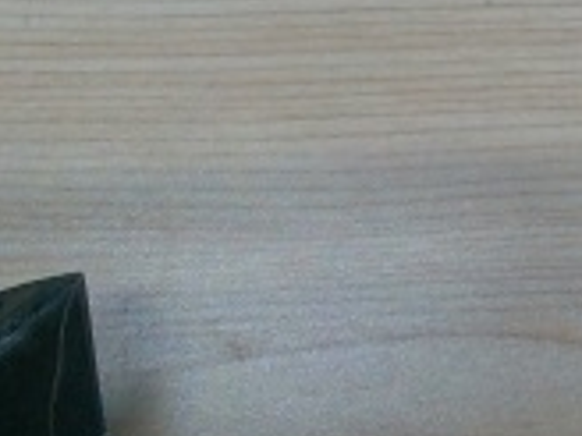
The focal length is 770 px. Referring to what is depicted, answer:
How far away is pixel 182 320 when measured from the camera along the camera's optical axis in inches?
4.13

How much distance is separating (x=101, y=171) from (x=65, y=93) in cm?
1.6

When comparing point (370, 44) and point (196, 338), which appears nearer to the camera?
point (196, 338)

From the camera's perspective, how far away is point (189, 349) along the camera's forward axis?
0.10 meters

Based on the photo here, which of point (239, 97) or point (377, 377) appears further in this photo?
point (239, 97)

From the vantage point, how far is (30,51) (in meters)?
0.13

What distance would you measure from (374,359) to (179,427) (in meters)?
0.03

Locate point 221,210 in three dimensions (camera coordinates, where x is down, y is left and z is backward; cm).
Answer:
(-0.1, 0.9, -11.2)

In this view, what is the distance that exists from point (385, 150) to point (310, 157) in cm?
1.1

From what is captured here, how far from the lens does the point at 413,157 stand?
4.42 inches

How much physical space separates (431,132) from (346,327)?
0.03 metres

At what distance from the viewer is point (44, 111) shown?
4.93 inches

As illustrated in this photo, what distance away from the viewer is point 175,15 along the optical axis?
131mm

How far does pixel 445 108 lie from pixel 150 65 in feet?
0.15

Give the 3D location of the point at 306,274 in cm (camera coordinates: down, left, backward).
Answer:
(0.8, -0.2, -10.5)

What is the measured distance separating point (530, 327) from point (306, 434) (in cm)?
3.2

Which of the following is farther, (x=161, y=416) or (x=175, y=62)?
(x=175, y=62)

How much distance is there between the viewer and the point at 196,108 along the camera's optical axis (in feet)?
0.40

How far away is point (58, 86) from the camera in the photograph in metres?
0.13

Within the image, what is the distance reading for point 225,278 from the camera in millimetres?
107

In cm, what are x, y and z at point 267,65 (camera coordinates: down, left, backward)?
(-2.4, 0.3, -12.4)
